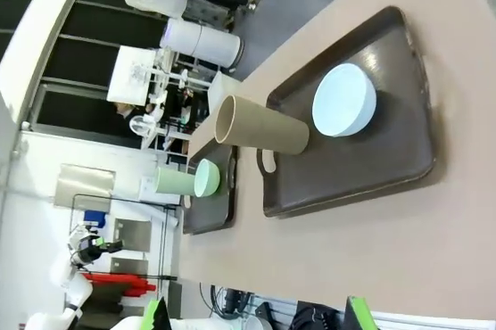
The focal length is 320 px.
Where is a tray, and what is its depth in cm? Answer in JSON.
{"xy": [367, 164], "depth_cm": 45.7}
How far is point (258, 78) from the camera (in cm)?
82.5
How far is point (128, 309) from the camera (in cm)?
401.2
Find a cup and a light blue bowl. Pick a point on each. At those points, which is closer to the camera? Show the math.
Cup: at (246, 124), depth ≈ 51.8 cm
Light blue bowl: at (346, 94), depth ≈ 43.6 cm
Comparison: 43.6 < 51.8
Closer to the camera: light blue bowl
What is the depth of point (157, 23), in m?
4.079
